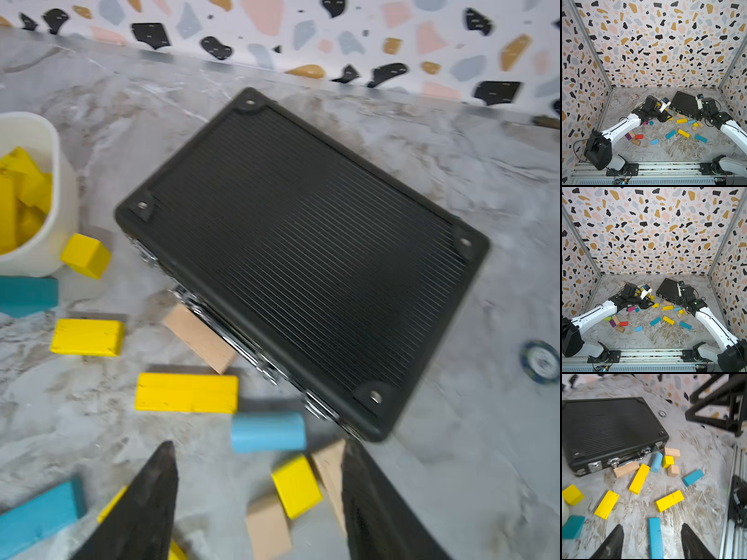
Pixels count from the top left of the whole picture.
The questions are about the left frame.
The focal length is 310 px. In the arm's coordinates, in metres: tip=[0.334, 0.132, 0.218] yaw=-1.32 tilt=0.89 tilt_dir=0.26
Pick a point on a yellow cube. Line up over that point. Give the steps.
Yellow cube: pixel (296, 486)
Going straight down, the gripper lands at: (263, 440)
Offset right in the image ~ 0.026 m
Offset up in the image ~ -0.029 m
Image right, in the arm's axes = (cos(yaw), sin(yaw)) = (cos(-1.32), sin(-1.32)) = (0.248, -0.969)
Image up, in the arm's axes = (-sin(yaw), cos(yaw)) = (0.969, 0.248)
Move = offset right * image right + offset up * image up = 0.026 * (0.248, -0.969) + (-0.029) * (0.969, 0.248) = (-0.022, -0.032) m
Goal = tip + move = (0.334, 0.132) + (-0.022, -0.032) = (0.312, 0.100) m
Length of the move = sqrt((-0.022)**2 + (-0.032)**2) = 0.039 m
Already lined up (within 0.02 m)? 0.039 >= 0.02, so no
